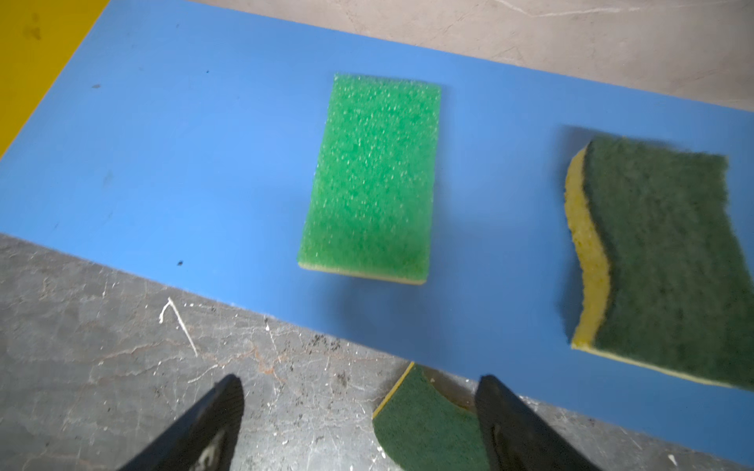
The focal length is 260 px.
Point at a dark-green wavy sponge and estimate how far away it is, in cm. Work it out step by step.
Location: (661, 261)
Opposite edges: (659, 144), (659, 371)
Size in pixels = 371 - 144 = 227 px
Physical size: about 11.2 cm
Distance = focal length * physical size / size in pixels = 260 * 11.2 / 227 = 12.8 cm
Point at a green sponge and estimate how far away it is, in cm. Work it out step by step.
Location: (373, 179)
Opposite edges: (361, 277), (388, 78)
Size in pixels = sqrt((388 - 361)^2 + (277 - 78)^2) = 201 px
Physical size: about 11.7 cm
Distance = focal length * physical size / size in pixels = 260 * 11.7 / 201 = 15.1 cm
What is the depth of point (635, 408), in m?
0.132
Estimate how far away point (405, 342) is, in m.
0.143
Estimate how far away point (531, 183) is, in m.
0.166
